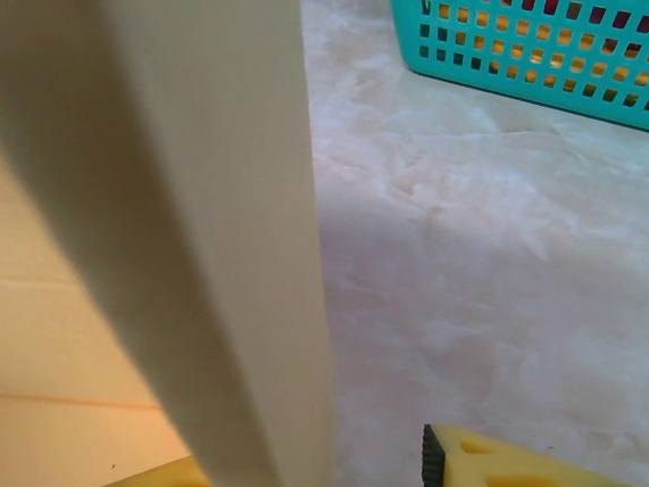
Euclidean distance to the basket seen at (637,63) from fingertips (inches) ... 9
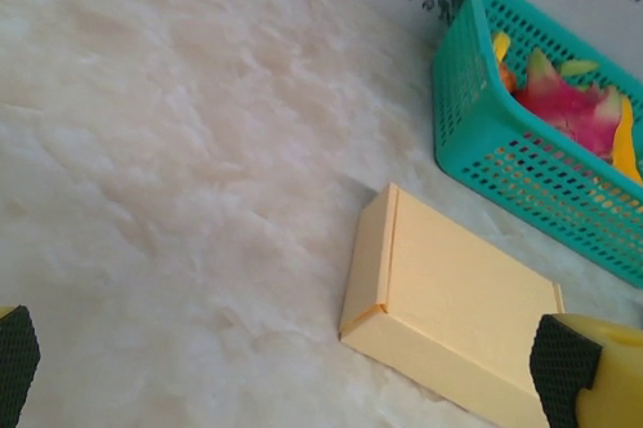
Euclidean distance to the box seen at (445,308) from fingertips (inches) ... 9
